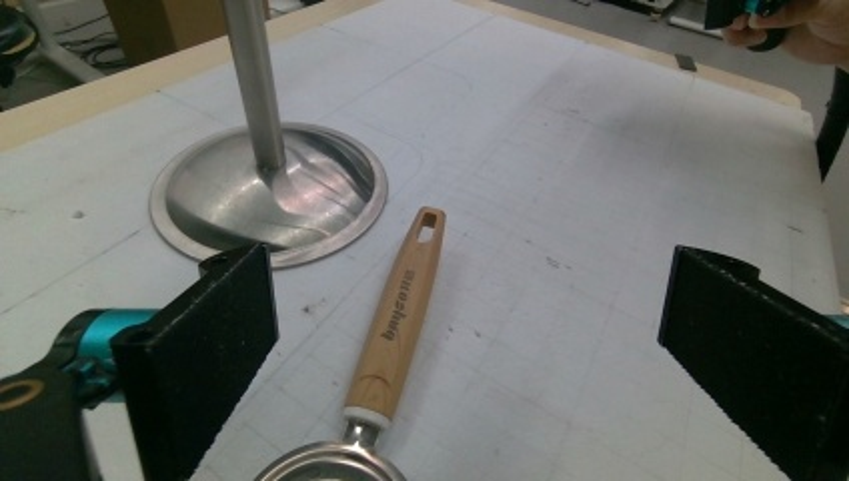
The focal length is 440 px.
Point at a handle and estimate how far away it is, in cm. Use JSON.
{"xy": [375, 389], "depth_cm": 18.3}
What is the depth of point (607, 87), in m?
0.45
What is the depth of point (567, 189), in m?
0.32
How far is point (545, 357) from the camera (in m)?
0.22
